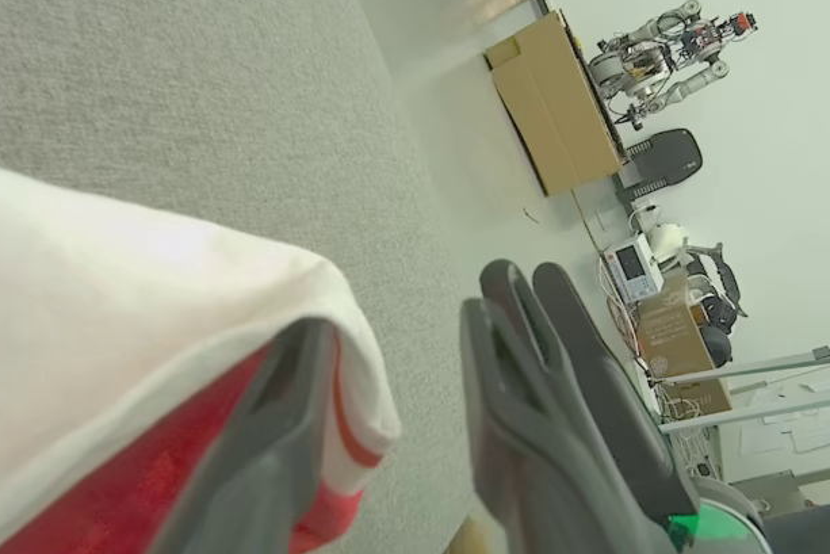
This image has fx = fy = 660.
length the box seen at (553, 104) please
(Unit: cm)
57 cm
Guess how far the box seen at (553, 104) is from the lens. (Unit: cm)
232 cm
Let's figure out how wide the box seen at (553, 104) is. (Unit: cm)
28 cm
